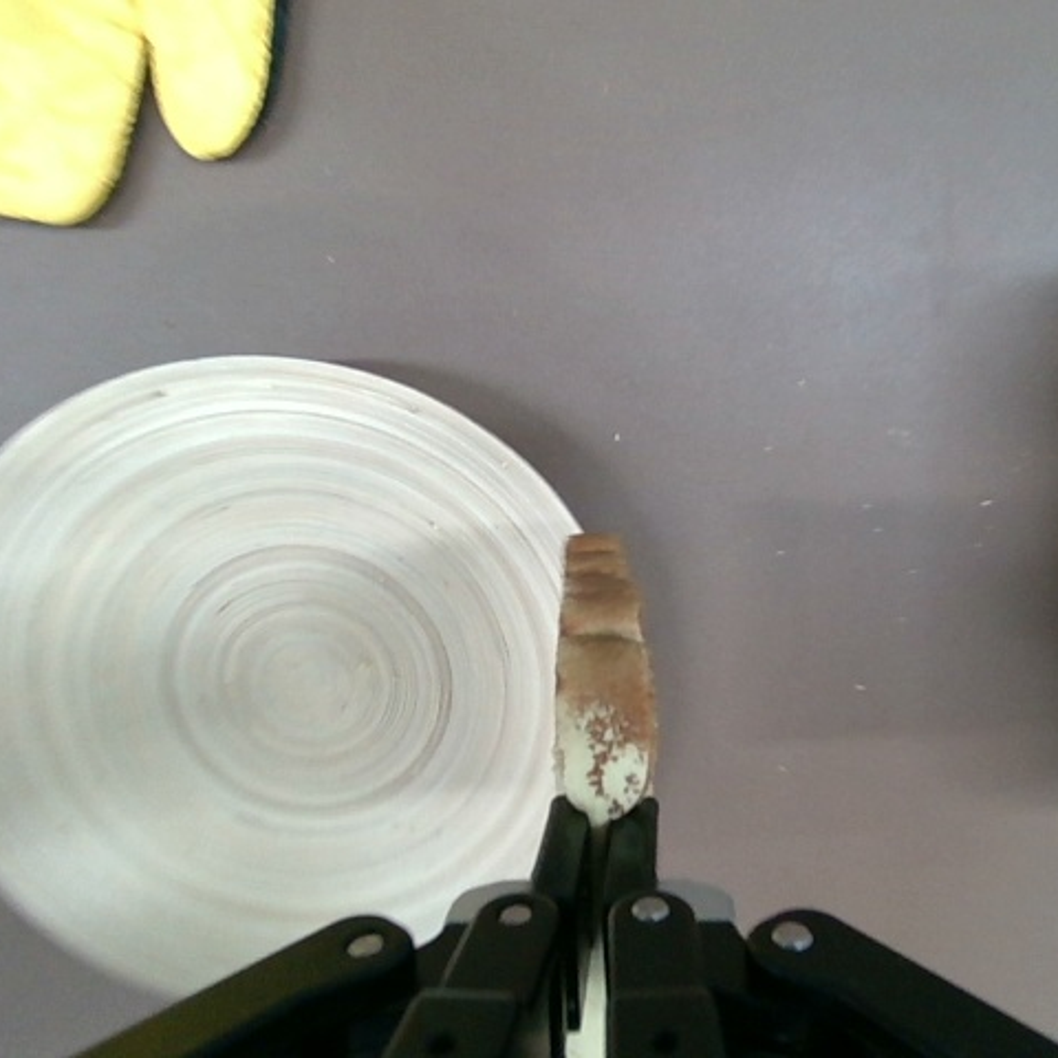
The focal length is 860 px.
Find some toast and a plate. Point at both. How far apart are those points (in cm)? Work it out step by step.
Toast: pixel (605, 702), depth ≈ 14.9 cm
Plate: pixel (261, 664), depth ≈ 39.1 cm
Gap in the image plane ≈ 17.7 cm
Depth gap = 39.1 - 14.9 = 24.2 cm
Total distance = √(gap in the image plane² + depth gap²) = √(17.7² + 24.2²) = 30.0 cm
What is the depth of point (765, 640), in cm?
42.0
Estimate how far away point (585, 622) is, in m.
0.17
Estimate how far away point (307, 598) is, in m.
0.39
